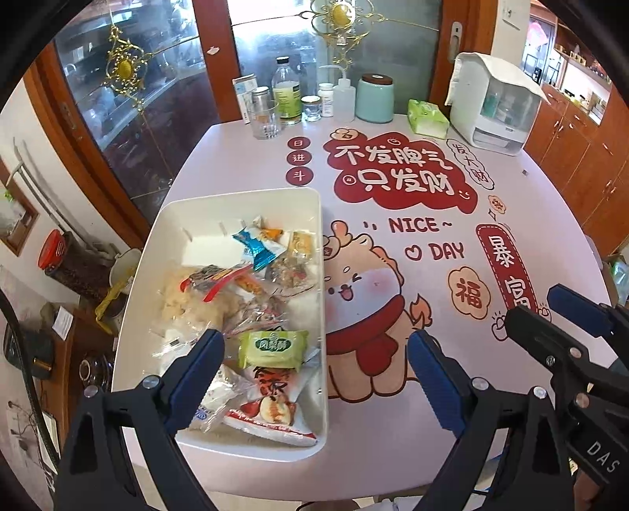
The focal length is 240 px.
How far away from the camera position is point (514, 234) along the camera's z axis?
0.364m

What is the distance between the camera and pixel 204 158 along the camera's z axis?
515 millimetres

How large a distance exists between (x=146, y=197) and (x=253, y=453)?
1.144m

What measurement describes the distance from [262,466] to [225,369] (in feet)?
0.461

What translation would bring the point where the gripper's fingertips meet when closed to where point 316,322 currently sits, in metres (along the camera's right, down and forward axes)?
(0.005, 0.034, 0.167)

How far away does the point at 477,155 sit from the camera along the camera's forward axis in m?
0.502

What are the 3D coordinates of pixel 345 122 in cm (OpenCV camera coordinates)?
(8.9, -39.2, 57.1)

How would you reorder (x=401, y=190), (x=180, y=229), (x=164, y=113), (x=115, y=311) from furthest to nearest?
(x=164, y=113) > (x=115, y=311) > (x=401, y=190) > (x=180, y=229)

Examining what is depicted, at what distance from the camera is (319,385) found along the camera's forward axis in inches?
10.05

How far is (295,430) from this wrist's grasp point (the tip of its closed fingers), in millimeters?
136

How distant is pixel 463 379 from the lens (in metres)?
0.067

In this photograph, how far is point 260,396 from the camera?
21.1 cm

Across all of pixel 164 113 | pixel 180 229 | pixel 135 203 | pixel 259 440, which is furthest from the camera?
pixel 164 113

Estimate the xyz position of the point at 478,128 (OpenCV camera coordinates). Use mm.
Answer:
(447, -374, 459)

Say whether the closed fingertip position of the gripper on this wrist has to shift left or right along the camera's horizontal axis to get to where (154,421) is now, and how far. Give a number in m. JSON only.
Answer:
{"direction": "left", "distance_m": 0.046}

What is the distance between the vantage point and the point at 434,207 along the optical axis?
0.398 metres

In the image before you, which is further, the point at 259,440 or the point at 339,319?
the point at 339,319

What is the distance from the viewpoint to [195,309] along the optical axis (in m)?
0.260

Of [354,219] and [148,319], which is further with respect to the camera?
[354,219]

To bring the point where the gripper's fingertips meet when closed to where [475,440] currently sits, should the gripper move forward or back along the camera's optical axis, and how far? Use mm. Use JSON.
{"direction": "back", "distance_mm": 90}

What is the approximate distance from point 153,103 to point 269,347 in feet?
5.767

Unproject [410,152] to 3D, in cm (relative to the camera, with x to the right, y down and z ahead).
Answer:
(23.0, -26.9, 49.2)

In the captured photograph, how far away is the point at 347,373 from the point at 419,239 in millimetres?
235

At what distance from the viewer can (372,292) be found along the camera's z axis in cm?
32.0

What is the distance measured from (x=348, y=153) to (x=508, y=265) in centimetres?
39.9

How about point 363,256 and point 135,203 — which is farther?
point 135,203

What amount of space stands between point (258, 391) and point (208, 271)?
0.174m
